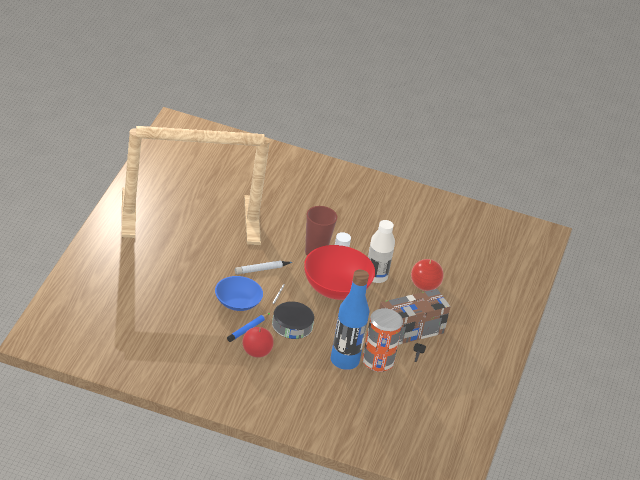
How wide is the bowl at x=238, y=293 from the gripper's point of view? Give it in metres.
0.10
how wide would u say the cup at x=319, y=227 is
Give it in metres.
0.06
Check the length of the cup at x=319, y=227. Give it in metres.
0.09
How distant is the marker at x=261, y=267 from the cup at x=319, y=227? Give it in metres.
0.15
